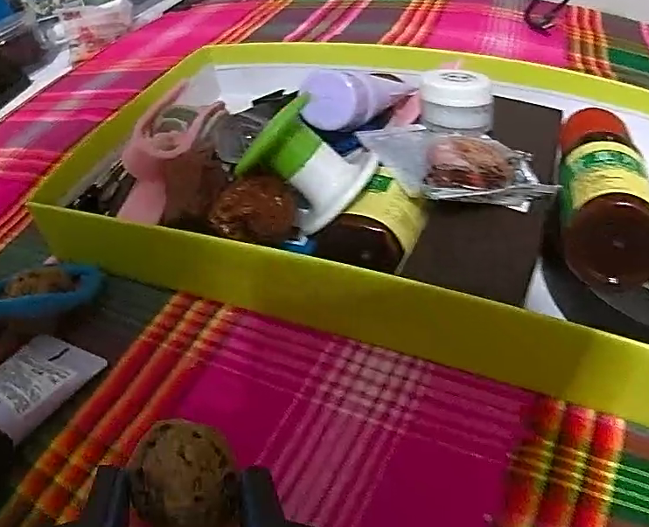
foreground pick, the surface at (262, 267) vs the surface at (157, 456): the surface at (157, 456)
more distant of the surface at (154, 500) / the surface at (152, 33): the surface at (152, 33)
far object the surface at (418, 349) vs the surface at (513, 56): the surface at (513, 56)
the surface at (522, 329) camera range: 131mm
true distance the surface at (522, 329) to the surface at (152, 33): 447mm
